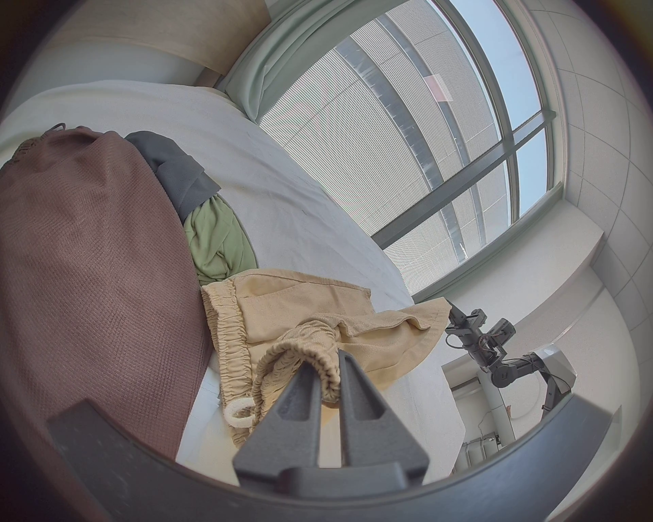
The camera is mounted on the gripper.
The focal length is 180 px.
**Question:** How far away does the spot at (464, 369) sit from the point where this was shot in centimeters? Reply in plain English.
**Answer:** Maybe 166.9 cm.

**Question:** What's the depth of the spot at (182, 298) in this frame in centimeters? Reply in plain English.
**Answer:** Its depth is about 12.5 cm.

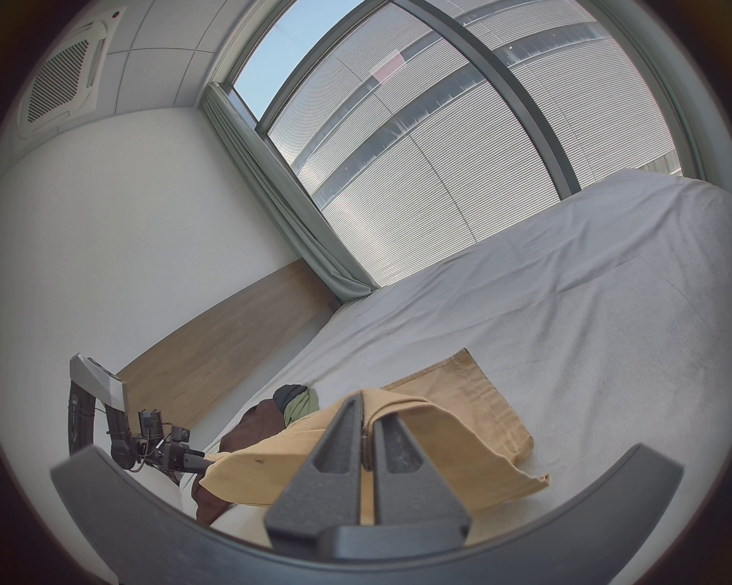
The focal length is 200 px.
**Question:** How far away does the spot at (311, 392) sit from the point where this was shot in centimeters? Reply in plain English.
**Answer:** Maybe 54.2 cm.

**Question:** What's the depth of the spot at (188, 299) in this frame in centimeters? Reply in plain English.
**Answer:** Its depth is about 80.8 cm.

